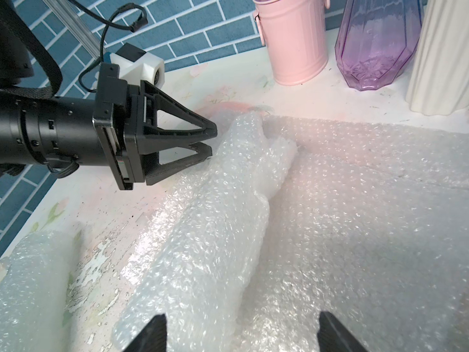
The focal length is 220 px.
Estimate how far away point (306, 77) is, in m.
0.35
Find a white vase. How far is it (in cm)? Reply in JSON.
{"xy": [467, 27], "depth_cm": 17.4}
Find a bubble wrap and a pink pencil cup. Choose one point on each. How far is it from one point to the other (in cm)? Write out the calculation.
Bubble wrap: at (15, 348), depth ≈ 24.9 cm
Pink pencil cup: at (290, 21), depth ≈ 28.9 cm
Difference in the image plane ≈ 50.4 cm
Depth difference = 28.9 − 24.9 = 4.0 cm
Straight-line distance = √(difference in the image plane² + depth difference²) = √(50.4² + 4.0²) = 50.6 cm
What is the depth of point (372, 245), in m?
0.20
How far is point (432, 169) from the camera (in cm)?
21.5
